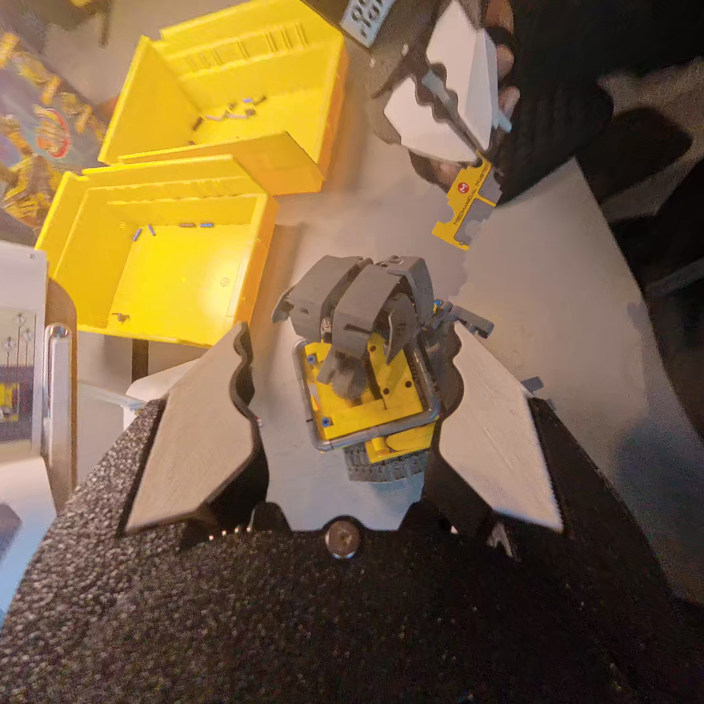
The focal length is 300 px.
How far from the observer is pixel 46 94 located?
16.19 inches

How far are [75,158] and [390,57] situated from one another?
20.72 inches

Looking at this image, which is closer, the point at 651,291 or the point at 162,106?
the point at 651,291

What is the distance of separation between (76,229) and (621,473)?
69.4 cm

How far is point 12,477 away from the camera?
0.565 ft

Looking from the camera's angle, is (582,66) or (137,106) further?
(137,106)

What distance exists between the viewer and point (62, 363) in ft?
0.757

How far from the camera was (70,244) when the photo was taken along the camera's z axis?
411 millimetres

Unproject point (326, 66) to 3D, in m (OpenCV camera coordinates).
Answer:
(-0.036, -0.404, 0.418)

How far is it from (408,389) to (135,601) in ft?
0.548

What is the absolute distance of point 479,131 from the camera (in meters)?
0.146

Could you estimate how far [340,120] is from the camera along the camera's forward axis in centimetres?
42.1

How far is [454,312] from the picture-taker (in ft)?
0.723

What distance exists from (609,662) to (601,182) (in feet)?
1.609

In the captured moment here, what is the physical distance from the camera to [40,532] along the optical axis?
0.167 metres

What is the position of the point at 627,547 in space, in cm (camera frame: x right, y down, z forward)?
(5.1, 3.6, 5.5)

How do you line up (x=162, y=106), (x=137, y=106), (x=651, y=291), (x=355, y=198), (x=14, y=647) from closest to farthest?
(x=14, y=647) → (x=651, y=291) → (x=355, y=198) → (x=137, y=106) → (x=162, y=106)

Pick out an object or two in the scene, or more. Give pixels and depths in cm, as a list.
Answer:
- grey table (564, 323): 28.5 cm
- printed sheet (19, 352): 22.0 cm
